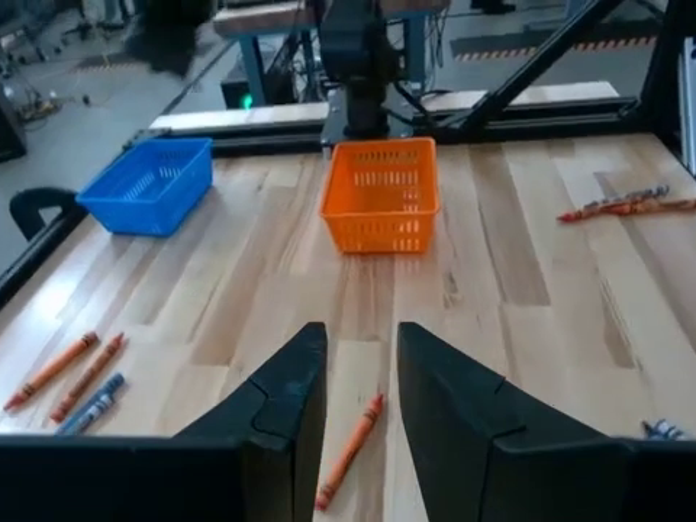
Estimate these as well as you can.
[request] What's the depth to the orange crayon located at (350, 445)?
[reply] 31.6 cm.
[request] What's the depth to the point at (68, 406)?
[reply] 36.4 cm.
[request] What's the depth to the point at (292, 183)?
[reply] 61.2 cm.
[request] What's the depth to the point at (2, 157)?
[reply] 298.1 cm.
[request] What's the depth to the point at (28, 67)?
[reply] 442.1 cm.
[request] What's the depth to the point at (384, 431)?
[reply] 32.9 cm.
